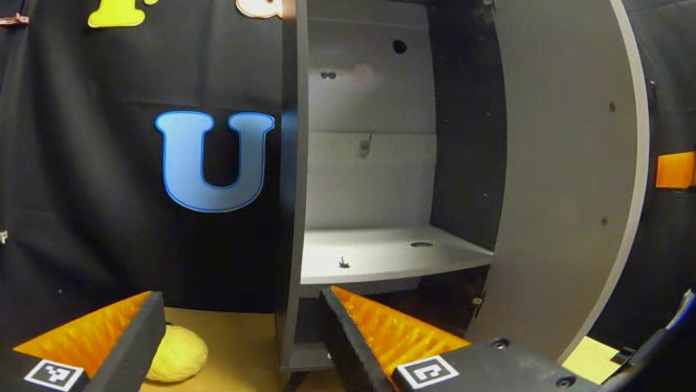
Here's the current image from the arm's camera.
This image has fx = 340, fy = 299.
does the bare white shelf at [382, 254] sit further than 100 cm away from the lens No.
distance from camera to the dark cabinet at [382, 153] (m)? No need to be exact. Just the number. 0.77
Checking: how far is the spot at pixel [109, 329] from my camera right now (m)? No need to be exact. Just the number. 0.10
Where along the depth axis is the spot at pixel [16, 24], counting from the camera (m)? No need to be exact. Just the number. 0.47
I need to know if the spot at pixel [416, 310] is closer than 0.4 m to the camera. No.
